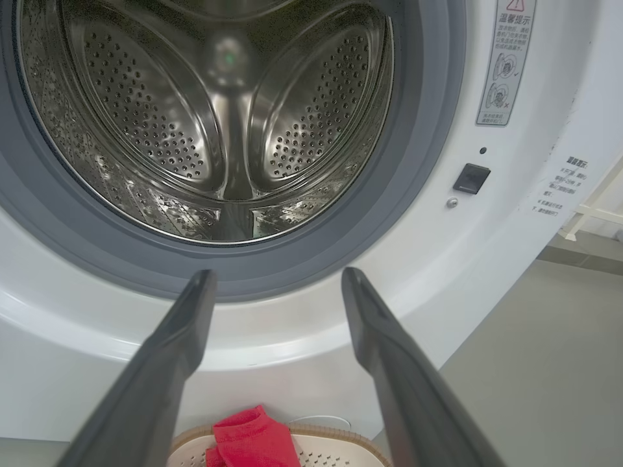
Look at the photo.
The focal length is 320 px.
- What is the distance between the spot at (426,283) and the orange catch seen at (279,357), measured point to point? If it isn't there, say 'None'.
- None
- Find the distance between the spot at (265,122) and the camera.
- 22.1 in.
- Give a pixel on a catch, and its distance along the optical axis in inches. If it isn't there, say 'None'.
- (471,178), 10.4 in
